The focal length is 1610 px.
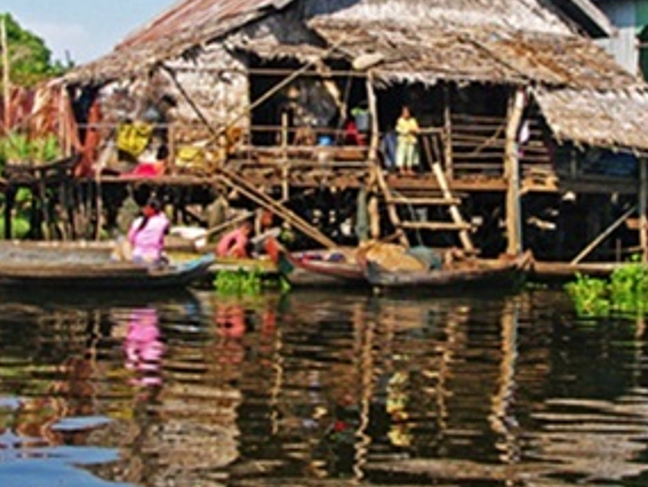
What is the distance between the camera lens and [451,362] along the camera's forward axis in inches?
517

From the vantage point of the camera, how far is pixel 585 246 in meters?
24.4

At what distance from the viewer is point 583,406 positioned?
1086 centimetres

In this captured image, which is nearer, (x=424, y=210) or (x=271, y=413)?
(x=271, y=413)

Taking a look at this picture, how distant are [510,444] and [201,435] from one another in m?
1.77

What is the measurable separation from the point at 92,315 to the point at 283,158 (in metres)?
5.11

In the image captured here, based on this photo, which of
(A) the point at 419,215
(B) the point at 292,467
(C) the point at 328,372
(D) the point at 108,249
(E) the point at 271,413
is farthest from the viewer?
(A) the point at 419,215

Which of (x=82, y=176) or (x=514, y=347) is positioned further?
(x=82, y=176)

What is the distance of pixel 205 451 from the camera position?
8.87 meters

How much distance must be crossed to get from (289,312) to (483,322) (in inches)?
79.3

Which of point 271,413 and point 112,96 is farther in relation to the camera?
point 112,96

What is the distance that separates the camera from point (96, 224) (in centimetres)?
2216

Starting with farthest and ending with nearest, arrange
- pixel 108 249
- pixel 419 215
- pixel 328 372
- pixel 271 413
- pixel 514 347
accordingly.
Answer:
pixel 419 215 > pixel 108 249 > pixel 514 347 > pixel 328 372 > pixel 271 413

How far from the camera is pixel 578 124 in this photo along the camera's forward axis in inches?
861

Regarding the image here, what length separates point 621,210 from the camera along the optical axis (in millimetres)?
24460

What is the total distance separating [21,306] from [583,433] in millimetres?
8579

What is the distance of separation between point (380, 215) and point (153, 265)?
184 inches

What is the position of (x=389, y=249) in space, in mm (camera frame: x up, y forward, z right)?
(-67, 19793, 810)

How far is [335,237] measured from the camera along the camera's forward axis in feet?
72.0

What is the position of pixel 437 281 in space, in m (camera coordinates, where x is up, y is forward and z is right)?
(-0.44, 19.23, 1.36)

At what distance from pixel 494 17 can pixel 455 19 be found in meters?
0.70

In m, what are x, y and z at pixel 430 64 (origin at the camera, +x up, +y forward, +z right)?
(2.38, 21.41, 1.43)

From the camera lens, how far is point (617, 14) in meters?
25.7
